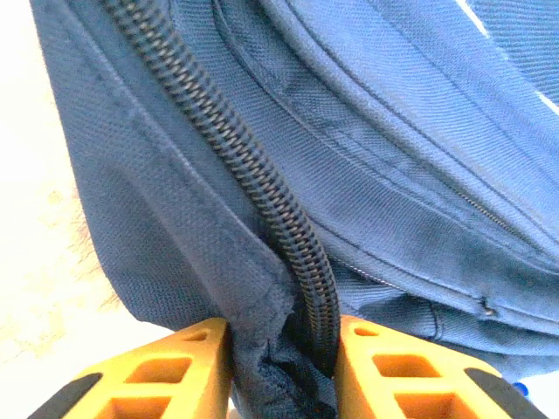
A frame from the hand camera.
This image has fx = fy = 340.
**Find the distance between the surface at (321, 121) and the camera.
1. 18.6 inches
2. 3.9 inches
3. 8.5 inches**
2. 3.9 inches

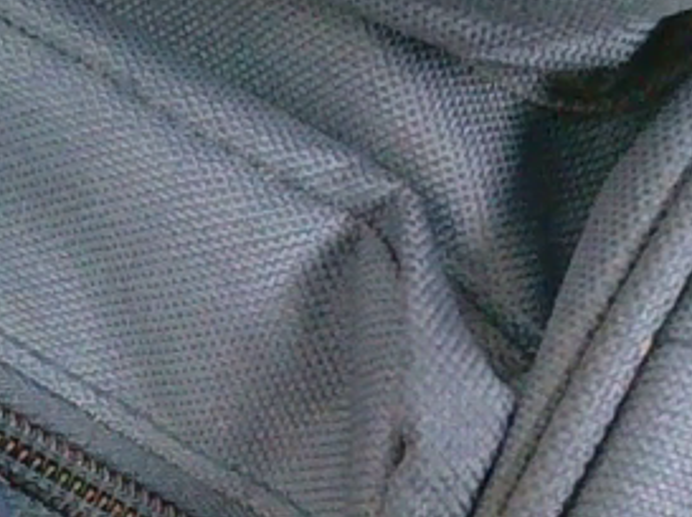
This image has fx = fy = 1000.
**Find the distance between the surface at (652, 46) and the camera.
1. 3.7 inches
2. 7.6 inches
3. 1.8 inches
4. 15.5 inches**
1. 3.7 inches

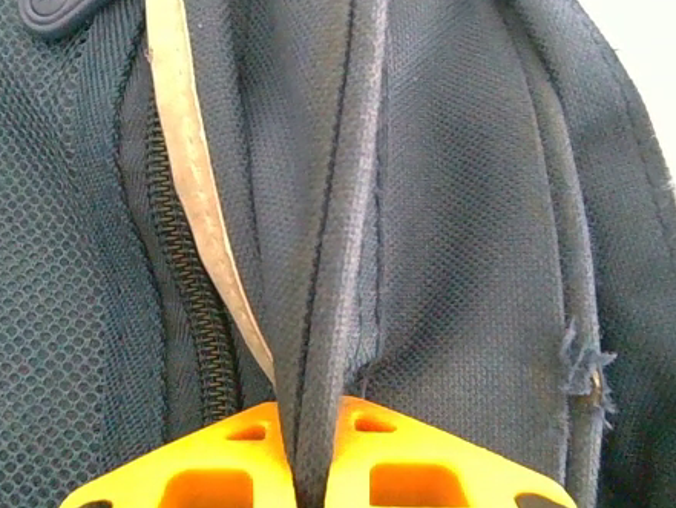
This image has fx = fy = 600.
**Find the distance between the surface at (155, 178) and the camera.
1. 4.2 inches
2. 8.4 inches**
1. 4.2 inches

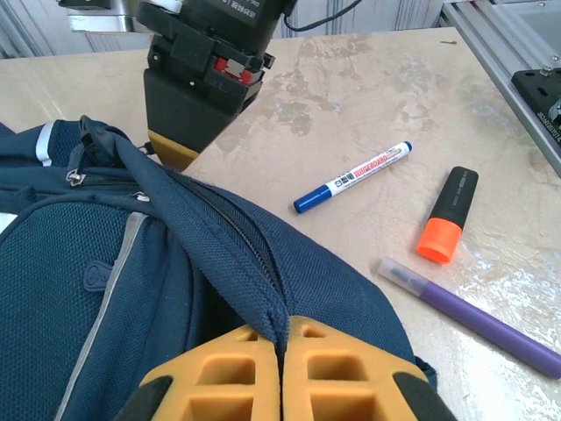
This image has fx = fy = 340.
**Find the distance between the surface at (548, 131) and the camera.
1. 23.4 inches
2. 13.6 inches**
2. 13.6 inches

